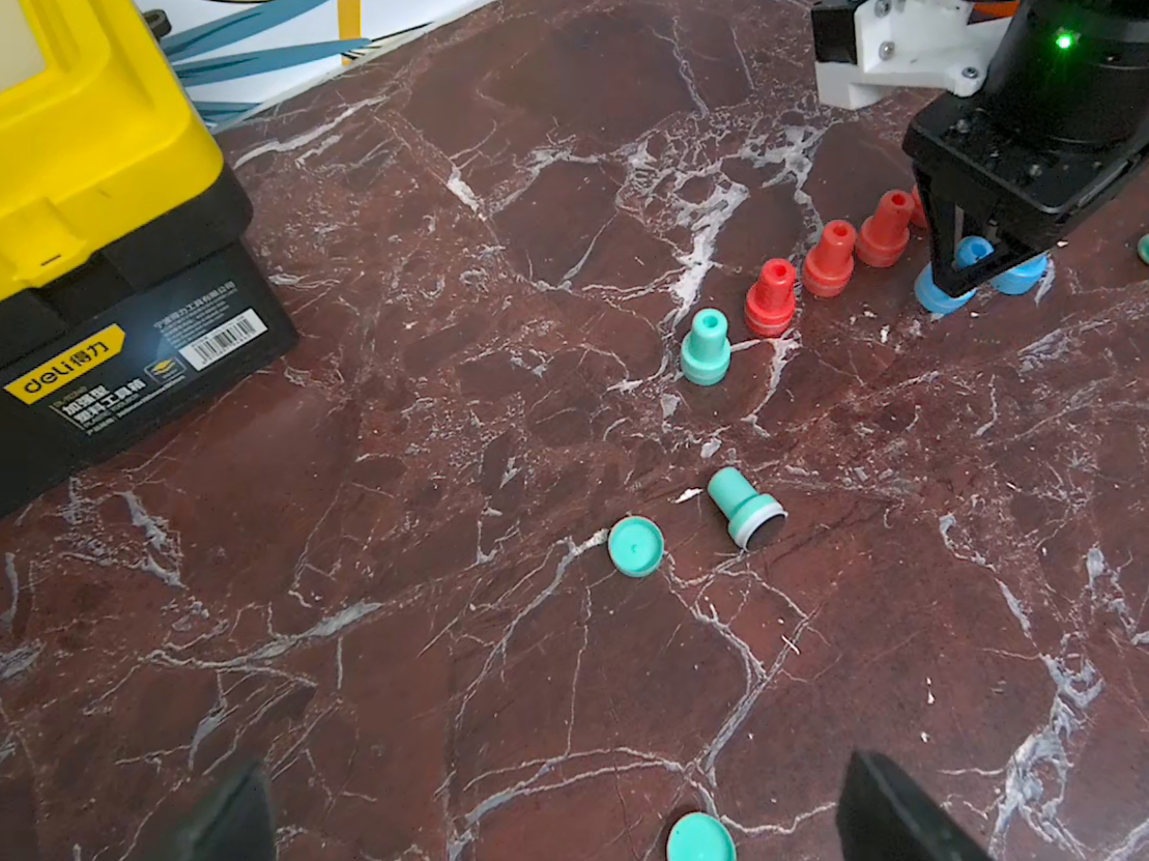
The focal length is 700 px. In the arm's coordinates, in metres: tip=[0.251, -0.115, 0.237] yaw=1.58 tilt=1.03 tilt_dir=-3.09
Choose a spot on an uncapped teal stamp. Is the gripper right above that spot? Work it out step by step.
Uncapped teal stamp: at (744, 505)
Spot straight below the gripper: (592, 833)
Gap right in the picture ≈ 0.075 m
Gap up in the picture ≈ 0.124 m
Picture right, in the arm's axes = (cos(yaw), sin(yaw)) = (cos(1.58), sin(1.58)) = (-0.009, 1.000)
Picture up, in the arm's axes = (-sin(yaw), cos(yaw)) = (-1.000, -0.009)
Move = gap right × picture right + gap up × picture up = 0.075 × (-0.009, 1.000) + 0.124 × (-1.000, -0.009) = (-0.125, 0.074) m
Target = tip + move = (0.251, -0.115) + (-0.125, 0.074) = (0.126, -0.041) m
Distance to move = √((-0.125)² + 0.074²) = 0.145 m
Lined up (within 0.02 m)? 0.145 ≥ 0.02, so no
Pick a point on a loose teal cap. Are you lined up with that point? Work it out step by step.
Loose teal cap: at (699, 857)
Spot straight below the gripper: (592, 833)
Gap right in the picture ≈ 0.043 m
Gap up in the picture ≈ -0.007 m
Picture right, in the arm's axes = (cos(yaw), sin(yaw)) = (cos(1.58), sin(1.58)) = (-0.009, 1.000)
Picture up, in the arm's axes = (-sin(yaw), cos(yaw)) = (-1.000, -0.009)
Move = gap right × picture right + gap up × picture up = 0.043 × (-0.009, 1.000) + (-0.007) × (-1.000, -0.009) = (0.007, 0.043) m
Target = tip + move = (0.251, -0.115) + (0.007, 0.043) = (0.258, -0.072) m
Distance to move = √(0.007² + 0.043²) = 0.044 m
Lined up (within 0.02 m)? 0.044 ≥ 0.02, so no
